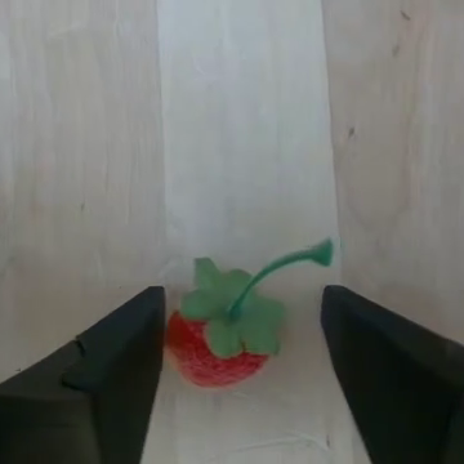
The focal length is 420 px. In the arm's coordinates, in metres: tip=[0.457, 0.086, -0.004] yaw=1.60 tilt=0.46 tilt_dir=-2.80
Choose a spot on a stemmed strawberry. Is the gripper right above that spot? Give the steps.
Stemmed strawberry: pixel (227, 321)
Spot straight below the gripper: (248, 308)
Gap right in the image: about -0.004 m
Gap up in the image: about -0.003 m
Image right, in the arm's axes = (cos(yaw), sin(yaw)) = (cos(1.60), sin(1.60)) = (-0.029, 1.000)
Image up, in the arm's axes = (-sin(yaw), cos(yaw)) = (-1.000, -0.029)
Move = gap right * image right + gap up * image up = -0.004 * (-0.029, 1.000) + (-0.003) * (-1.000, -0.029) = (0.003, -0.004) m
New position = tip + move = (0.457, 0.086) + (0.003, -0.004) = (0.460, 0.082) m
Distance to move = sqrt(0.003^2 + (-0.004)^2) = 0.005 m
Lined up (within 0.02 m)? 0.005 < 0.02, so yes
